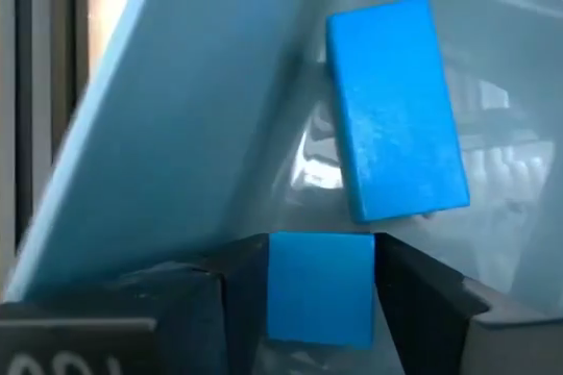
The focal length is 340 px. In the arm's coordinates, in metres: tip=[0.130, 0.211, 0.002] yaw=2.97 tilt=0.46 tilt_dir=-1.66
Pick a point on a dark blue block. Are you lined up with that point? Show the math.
Dark blue block: pixel (320, 300)
Where the gripper would land: (321, 250)
Error right in the image ≈ -0.002 m
Error up in the image ≈ -0.013 m
Image right, in the arm's axes = (cos(yaw), sin(yaw)) = (cos(2.97), sin(2.97)) = (-0.985, 0.171)
Image up, in the arm's axes = (-sin(yaw), cos(yaw)) = (-0.171, -0.985)
Move = error right × image right + error up × image up = -0.002 × (-0.985, 0.171) + (-0.013) × (-0.171, -0.985) = (0.004, 0.012) m
Target = tip + move = (0.130, 0.211) + (0.004, 0.012) = (0.134, 0.223) m
Distance to move = √(0.004² + 0.012²) = 0.013 m
Lined up (within 0.02 m)? 0.013 < 0.02, so yes
